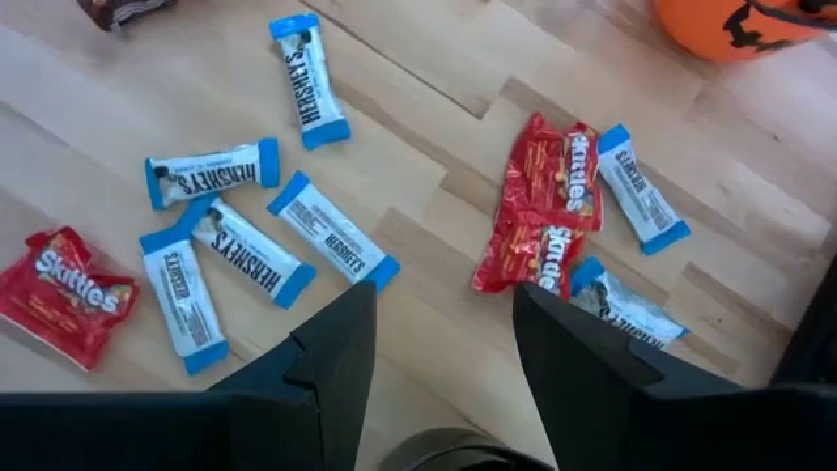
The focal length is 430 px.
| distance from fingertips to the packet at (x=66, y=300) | 0.280 metres |
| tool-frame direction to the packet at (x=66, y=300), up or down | down |
